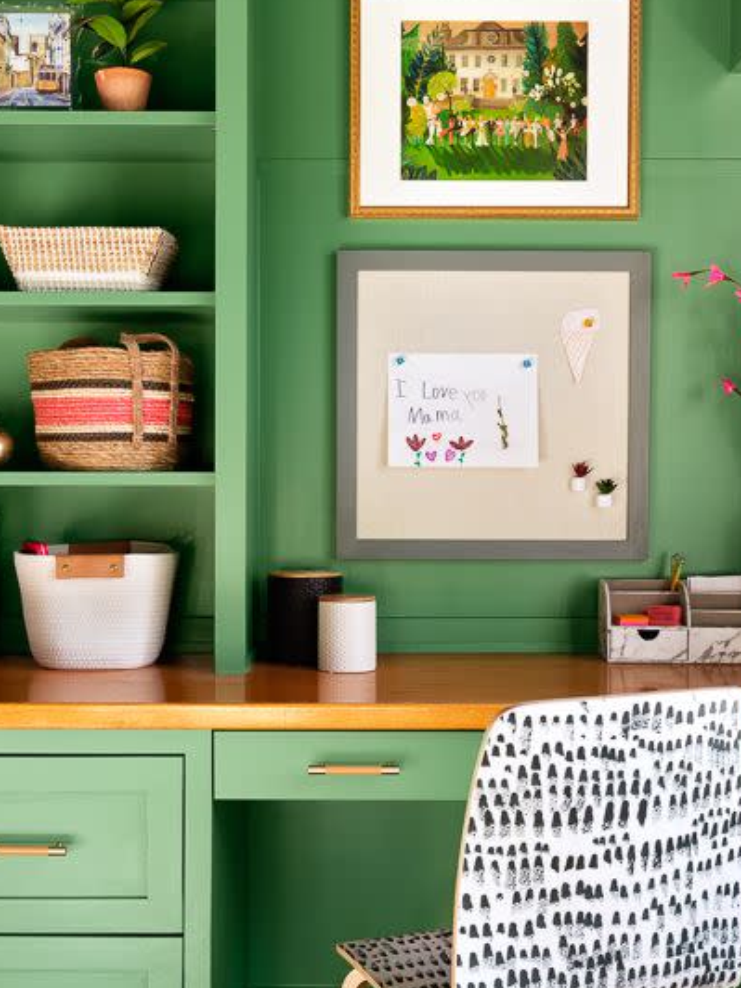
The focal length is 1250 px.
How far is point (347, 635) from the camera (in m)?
2.195
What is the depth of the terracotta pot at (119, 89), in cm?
224.6
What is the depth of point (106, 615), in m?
2.227
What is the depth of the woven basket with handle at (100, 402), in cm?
225.8
